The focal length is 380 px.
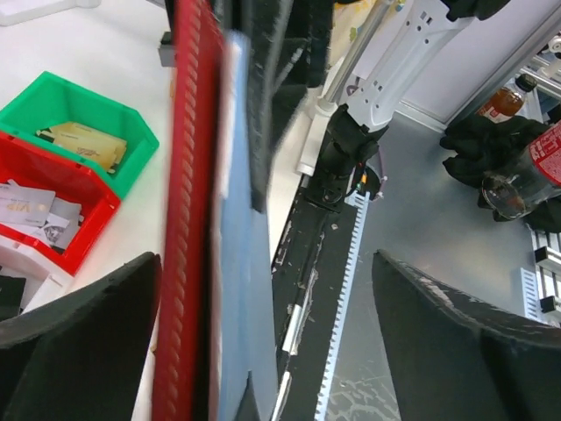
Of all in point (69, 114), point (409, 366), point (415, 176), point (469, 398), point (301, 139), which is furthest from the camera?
point (415, 176)

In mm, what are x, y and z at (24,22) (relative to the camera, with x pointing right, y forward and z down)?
(-458, 662, -337)

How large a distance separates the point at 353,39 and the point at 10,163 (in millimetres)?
581

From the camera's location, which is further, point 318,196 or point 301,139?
point 301,139

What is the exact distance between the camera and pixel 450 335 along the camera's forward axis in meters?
0.086

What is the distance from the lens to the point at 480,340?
73 mm

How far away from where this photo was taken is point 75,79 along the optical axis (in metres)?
0.635

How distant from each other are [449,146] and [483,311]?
33.53 inches

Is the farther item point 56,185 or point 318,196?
point 318,196

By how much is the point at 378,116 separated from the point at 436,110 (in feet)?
1.380

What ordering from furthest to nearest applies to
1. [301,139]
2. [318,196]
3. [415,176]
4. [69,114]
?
1. [415,176]
2. [301,139]
3. [318,196]
4. [69,114]

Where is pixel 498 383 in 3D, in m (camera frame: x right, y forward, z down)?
(0.039, 0.068, 0.031)

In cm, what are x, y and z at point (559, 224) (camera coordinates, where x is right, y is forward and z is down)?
(59.8, 82.1, 3.1)

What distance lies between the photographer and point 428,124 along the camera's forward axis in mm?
901

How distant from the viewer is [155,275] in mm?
137

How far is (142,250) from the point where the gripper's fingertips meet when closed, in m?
0.419

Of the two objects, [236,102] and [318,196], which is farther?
[318,196]

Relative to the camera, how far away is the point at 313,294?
574 mm

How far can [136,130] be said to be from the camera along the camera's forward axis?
563 millimetres

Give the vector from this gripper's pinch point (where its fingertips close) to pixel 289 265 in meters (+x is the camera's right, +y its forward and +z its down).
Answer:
(0.020, 0.438, 0.066)

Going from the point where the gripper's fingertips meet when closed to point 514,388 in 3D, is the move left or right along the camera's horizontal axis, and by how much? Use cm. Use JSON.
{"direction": "right", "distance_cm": 4.5}

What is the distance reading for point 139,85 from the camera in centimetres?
67.5

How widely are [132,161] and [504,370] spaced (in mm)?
549

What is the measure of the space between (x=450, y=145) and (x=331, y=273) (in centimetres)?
45.4

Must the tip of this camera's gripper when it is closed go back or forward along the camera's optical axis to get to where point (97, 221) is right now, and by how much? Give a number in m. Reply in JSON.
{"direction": "forward", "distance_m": 0.335}

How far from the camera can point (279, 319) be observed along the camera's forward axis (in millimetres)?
537

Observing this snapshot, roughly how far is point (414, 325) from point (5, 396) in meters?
0.094
